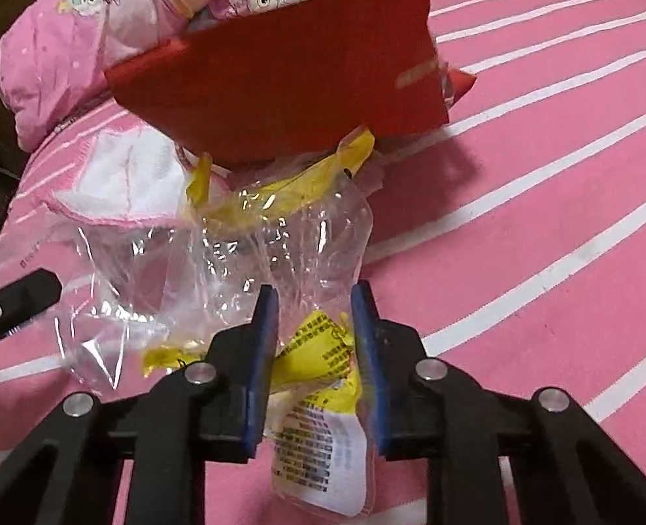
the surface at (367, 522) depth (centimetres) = 13.6
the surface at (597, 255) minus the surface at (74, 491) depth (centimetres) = 12.2
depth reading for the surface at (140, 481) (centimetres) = 5.0
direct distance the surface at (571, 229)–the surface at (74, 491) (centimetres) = 22.3
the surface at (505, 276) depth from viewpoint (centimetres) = 18.2
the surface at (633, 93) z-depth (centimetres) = 22.6
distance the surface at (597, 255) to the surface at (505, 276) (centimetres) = 5.1
